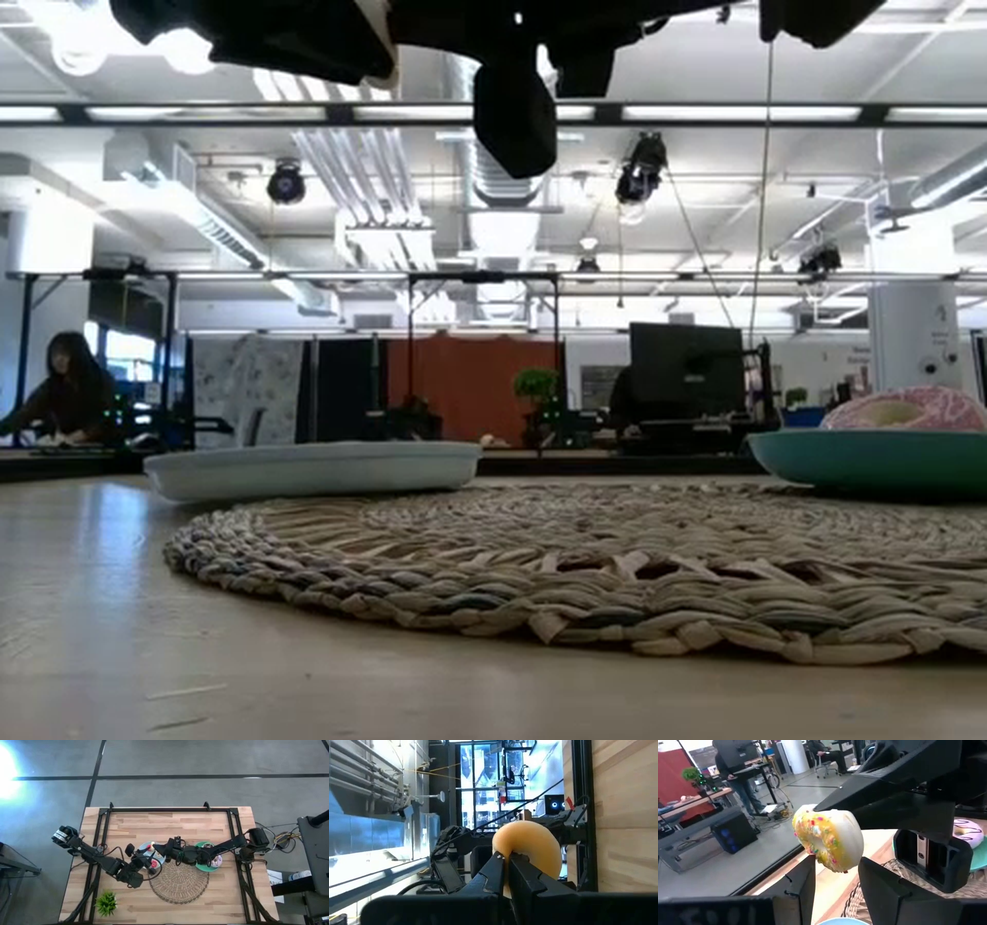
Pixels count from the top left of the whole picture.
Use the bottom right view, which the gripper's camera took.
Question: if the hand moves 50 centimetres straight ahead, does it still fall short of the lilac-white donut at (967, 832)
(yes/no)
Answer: no

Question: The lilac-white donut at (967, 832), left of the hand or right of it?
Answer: right

